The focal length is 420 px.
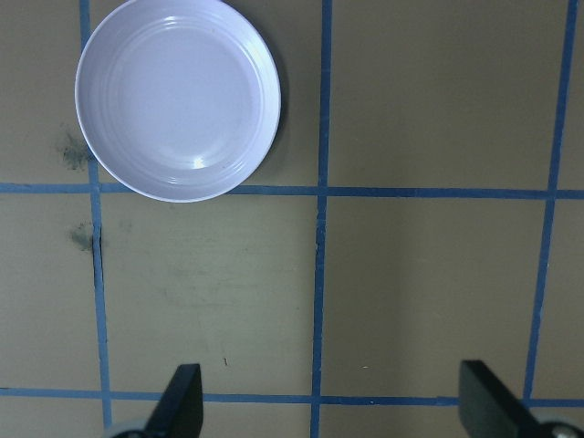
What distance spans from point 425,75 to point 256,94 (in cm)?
17.0

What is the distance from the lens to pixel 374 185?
0.440 meters

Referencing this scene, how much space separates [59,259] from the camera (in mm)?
456

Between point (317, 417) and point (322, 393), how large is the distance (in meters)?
0.030

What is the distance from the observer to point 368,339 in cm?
46.7

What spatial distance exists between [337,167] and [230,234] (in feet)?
0.438

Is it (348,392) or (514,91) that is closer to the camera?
(514,91)

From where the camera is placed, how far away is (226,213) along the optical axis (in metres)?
0.446

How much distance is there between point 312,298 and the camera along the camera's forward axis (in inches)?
18.11

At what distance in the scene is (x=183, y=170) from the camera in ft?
1.430

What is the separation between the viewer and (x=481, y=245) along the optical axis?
44.9cm

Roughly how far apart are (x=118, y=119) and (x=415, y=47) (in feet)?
1.004

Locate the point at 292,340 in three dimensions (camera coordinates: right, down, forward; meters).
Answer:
(-0.005, 0.138, 0.468)

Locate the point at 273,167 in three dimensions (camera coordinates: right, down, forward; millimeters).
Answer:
(-25, -51, 438)

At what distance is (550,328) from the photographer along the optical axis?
0.462 meters

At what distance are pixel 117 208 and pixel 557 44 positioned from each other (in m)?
0.479

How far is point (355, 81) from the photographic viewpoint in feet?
1.391

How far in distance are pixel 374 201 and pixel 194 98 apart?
0.212 meters

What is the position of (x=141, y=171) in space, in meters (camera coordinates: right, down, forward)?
(-0.158, -0.046, 0.429)

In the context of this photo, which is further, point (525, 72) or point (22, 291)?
point (22, 291)

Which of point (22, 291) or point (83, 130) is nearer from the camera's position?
point (83, 130)
